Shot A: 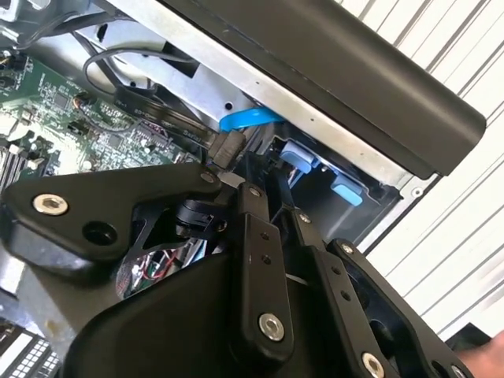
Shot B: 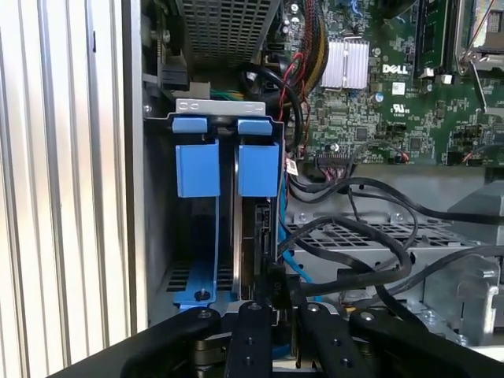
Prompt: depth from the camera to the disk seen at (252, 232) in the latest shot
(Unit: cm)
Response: 16.9 cm

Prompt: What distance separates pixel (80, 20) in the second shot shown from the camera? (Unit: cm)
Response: 28.7 cm

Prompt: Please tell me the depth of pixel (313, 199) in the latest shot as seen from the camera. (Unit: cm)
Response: 30.8 cm

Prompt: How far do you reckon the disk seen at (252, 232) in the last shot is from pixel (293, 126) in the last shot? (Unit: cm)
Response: 11.9 cm

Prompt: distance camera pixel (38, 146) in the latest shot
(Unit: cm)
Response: 29.0 cm

